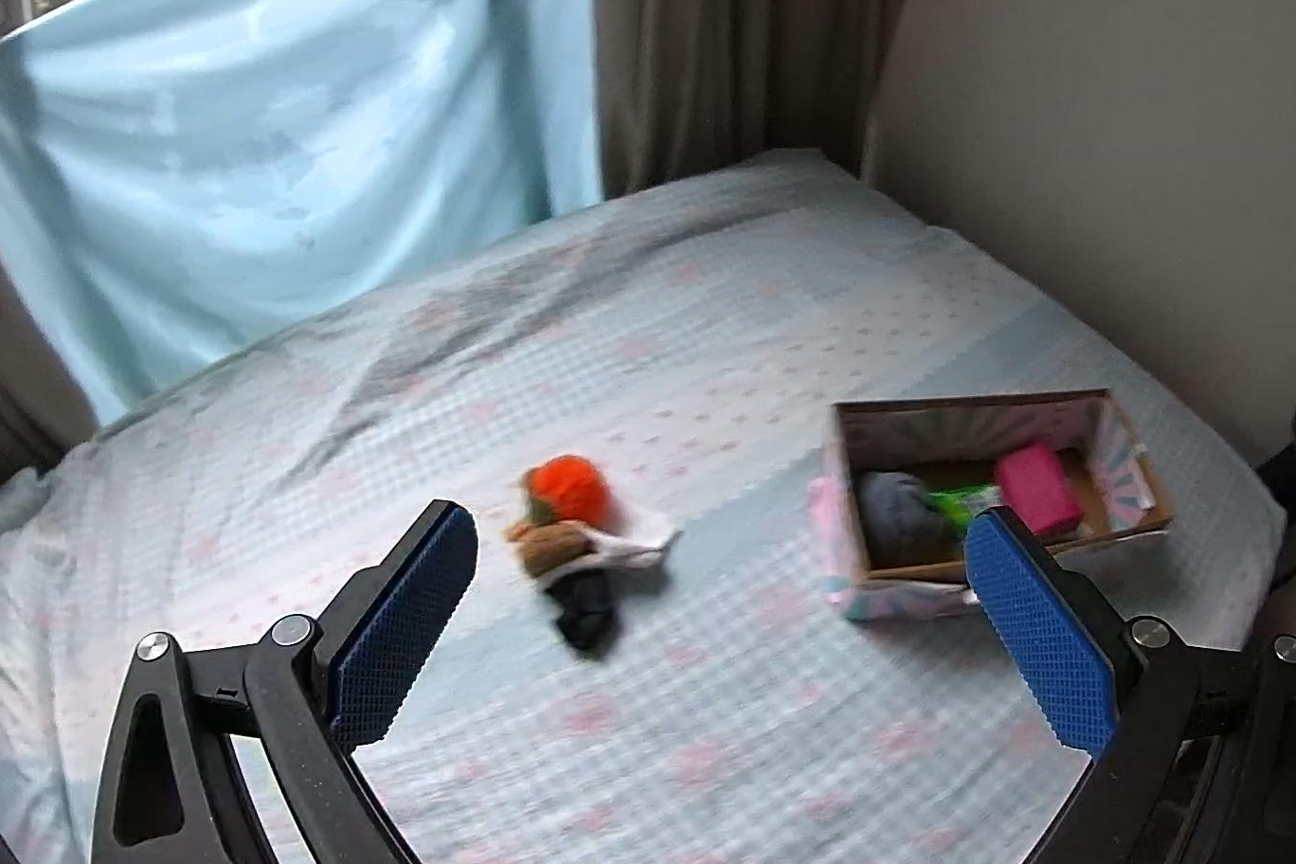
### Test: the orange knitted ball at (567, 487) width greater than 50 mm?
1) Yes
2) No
1

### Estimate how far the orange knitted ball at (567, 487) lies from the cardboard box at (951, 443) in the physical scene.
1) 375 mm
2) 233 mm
1

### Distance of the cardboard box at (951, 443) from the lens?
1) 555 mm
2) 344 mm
1

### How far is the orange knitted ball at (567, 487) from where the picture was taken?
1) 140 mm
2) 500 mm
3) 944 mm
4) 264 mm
2

